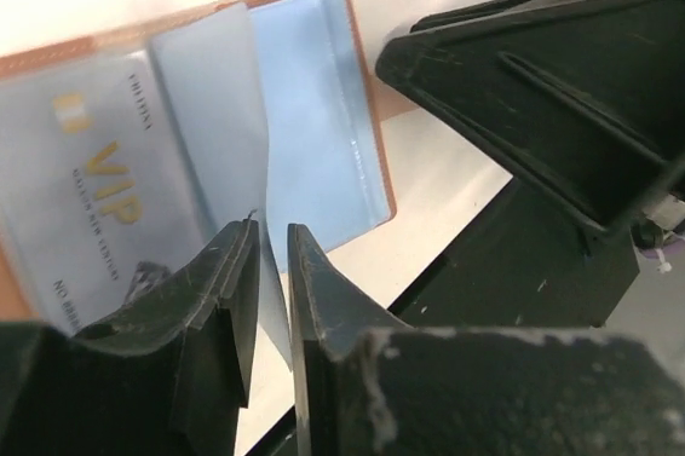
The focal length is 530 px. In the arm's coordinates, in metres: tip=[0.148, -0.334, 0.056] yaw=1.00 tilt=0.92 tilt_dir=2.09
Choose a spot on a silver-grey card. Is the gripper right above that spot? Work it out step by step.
Silver-grey card: pixel (68, 142)
Where the gripper would land: (213, 209)
Offset right in the image ≈ -0.047 m
Offset up in the image ≈ 0.025 m
Image right, in the arm's axes = (cos(yaw), sin(yaw)) = (cos(1.00), sin(1.00)) = (0.540, 0.841)
Image up, in the arm's axes = (-sin(yaw), cos(yaw)) = (-0.841, 0.540)
Move = offset right × image right + offset up × image up = -0.047 × (0.540, 0.841) + 0.025 × (-0.841, 0.540) = (-0.046, -0.026) m
Target = tip + move = (0.148, -0.334) + (-0.046, -0.026) = (0.102, -0.360) m
Distance to move = √((-0.046)² + (-0.026)²) = 0.053 m
Lined up (within 0.02 m)? 0.053 ≥ 0.02, so no
